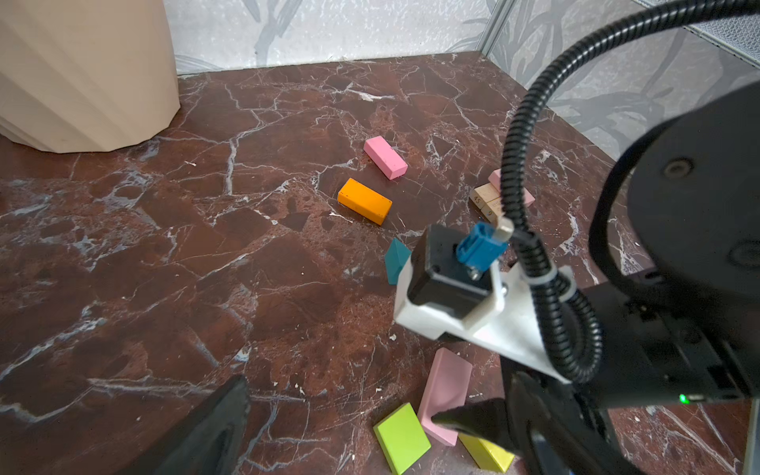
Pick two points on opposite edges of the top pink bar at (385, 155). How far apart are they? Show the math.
Actual span ≈ 6.5 cm
Endpoints: (370, 138), (401, 175)
Apparent span = sqrt((401 - 370)^2 + (175 - 138)^2) = 48 px
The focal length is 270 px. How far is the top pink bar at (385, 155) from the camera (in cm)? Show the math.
Distance from the camera = focal length * actual span / apparent span = 270 * 6.5 / 48 = 36.6 cm
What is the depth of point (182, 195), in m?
0.265
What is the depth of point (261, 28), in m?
0.413
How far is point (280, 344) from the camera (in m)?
0.217
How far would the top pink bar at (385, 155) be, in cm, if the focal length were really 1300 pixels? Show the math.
Distance from the camera = focal length * actual span / apparent span = 1300 * 6.5 / 48 = 176.0 cm
